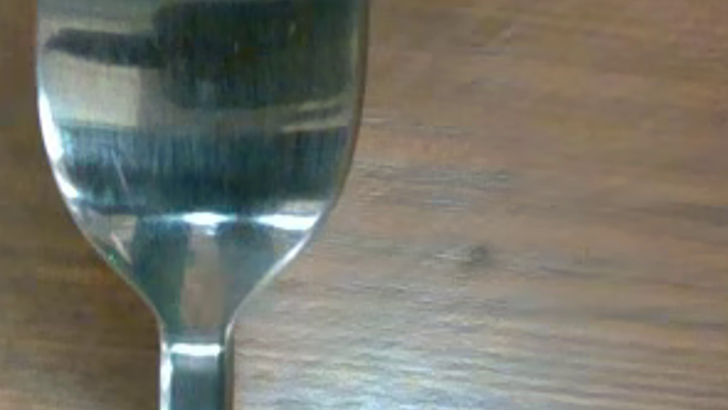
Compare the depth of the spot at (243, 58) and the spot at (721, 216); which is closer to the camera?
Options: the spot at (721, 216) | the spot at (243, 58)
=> the spot at (243, 58)
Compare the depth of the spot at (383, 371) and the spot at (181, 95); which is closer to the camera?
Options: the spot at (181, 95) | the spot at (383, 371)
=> the spot at (181, 95)
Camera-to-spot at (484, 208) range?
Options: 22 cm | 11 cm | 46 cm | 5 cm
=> 11 cm
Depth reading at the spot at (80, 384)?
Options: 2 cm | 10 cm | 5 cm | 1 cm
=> 10 cm
